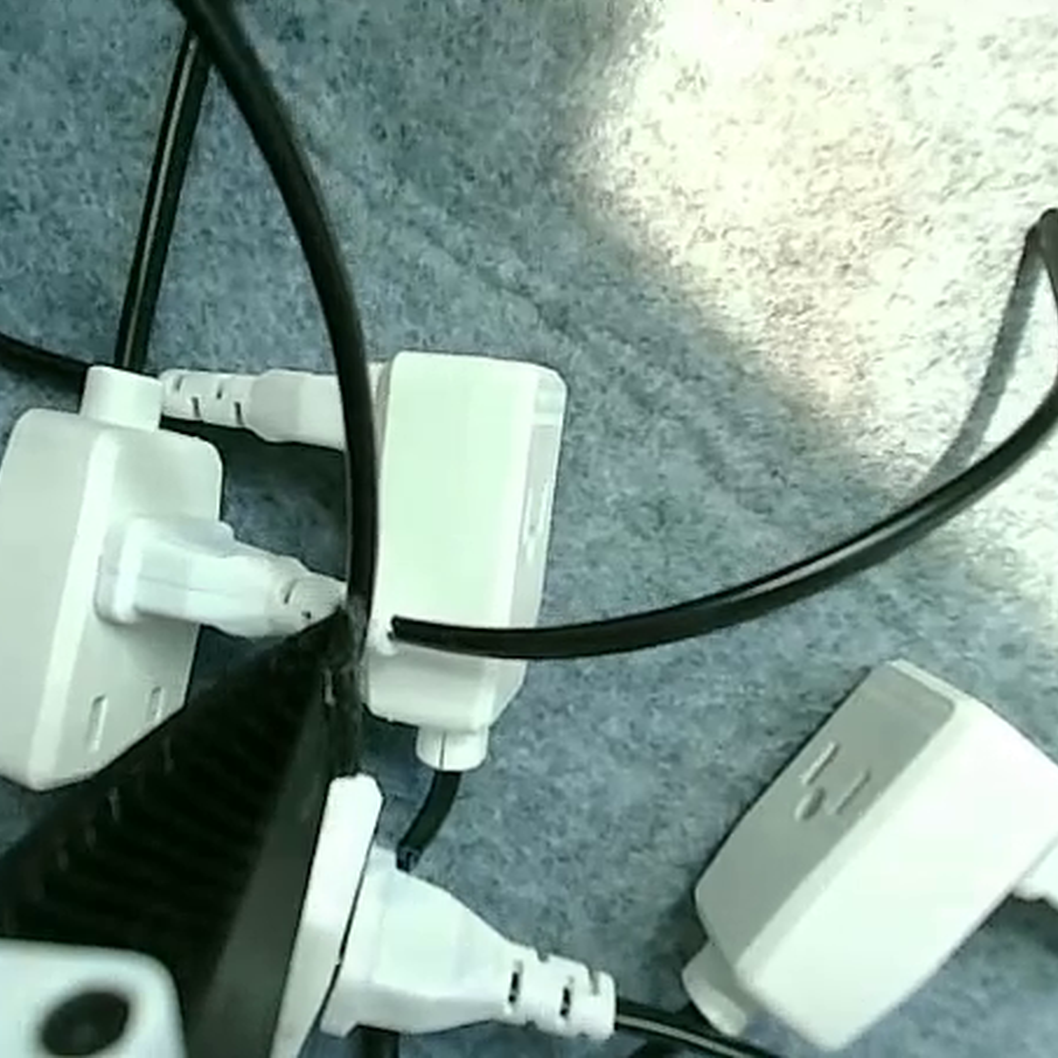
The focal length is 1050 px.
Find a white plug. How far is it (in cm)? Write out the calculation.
Pixel: (919, 813)
Endpoints: (853, 694), (930, 975)
Apparent size = sqrt((930 - 853)^2 + (975 - 694)^2) = 291 px
Actual size: about 3.8 cm
Depth = focal length * actual size / apparent size = 1050 * 3.8 / 291 = 13.7 cm
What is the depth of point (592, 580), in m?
0.159
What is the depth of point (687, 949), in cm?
16.4
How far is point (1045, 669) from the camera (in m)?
0.156
